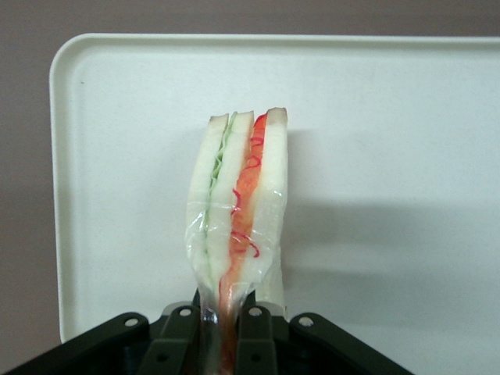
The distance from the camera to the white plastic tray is 0.221 m.
